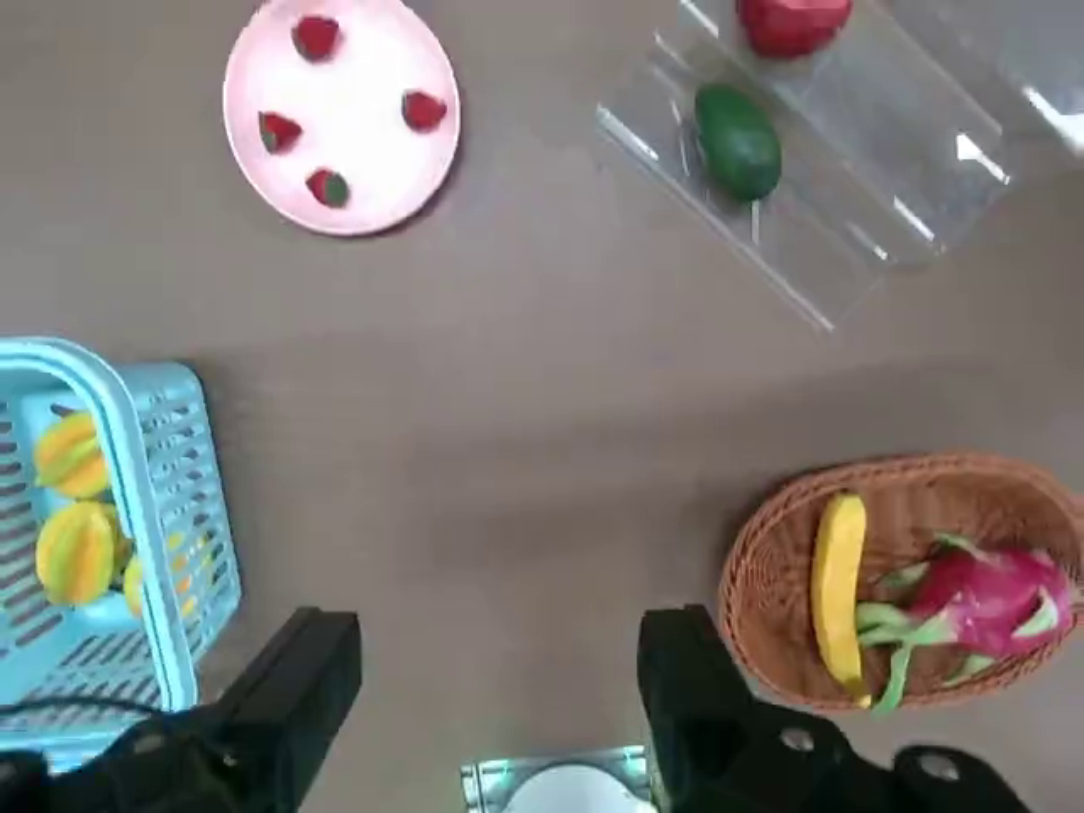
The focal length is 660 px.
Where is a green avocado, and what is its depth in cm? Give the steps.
Location: (735, 134)
Edge pixels: (723, 85), (754, 198)
Apparent size = √((754 − 723)² + (198 − 85)²) = 117 px
Real size ≈ 8.9 cm
Distance from the camera = focal length × real size ÷ apparent size = 660 × 8.9 ÷ 117 = 50.2 cm
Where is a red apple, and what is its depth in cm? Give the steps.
Location: (785, 29)
Edge pixels: (746, 29), (839, 29)
Apparent size = 839 − 746 = 93 px
Real size ≈ 5.8 cm
Distance from the camera = focal length × real size ÷ apparent size = 660 × 5.8 ÷ 93 = 41.2 cm
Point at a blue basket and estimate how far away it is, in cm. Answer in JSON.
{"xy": [95, 651], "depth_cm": 60.5}
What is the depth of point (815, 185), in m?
0.587
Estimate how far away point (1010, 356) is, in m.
0.621
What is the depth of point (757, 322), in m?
0.611
